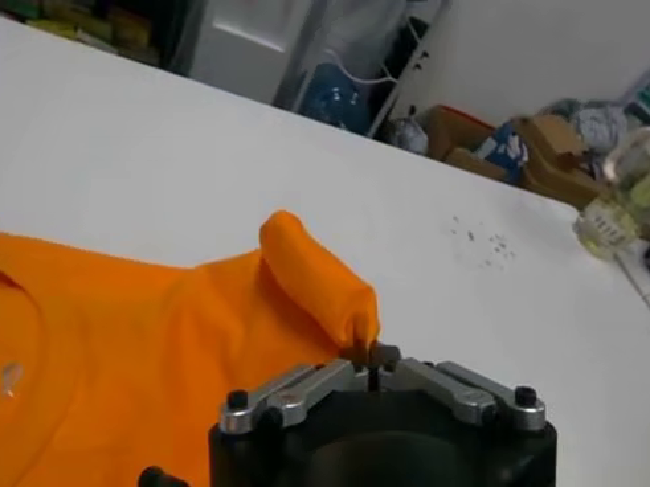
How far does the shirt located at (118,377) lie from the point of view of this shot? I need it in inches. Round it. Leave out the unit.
11
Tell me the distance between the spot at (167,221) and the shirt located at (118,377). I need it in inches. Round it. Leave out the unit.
5
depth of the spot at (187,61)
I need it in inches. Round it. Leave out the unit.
60
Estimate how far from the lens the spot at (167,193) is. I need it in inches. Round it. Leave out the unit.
15
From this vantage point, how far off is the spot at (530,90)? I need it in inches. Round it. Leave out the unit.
83
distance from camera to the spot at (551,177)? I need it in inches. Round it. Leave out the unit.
79
